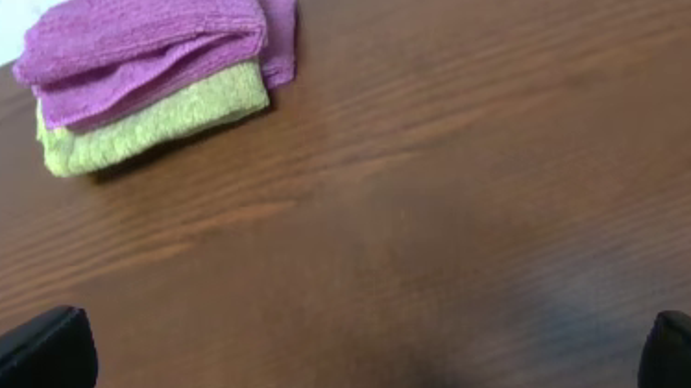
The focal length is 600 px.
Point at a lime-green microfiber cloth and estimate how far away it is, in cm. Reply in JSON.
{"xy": [228, 97], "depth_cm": 37.7}
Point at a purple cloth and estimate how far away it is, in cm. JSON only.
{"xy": [157, 30], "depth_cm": 35.5}
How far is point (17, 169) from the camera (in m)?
0.460
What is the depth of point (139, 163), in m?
0.409
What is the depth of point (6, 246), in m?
0.393
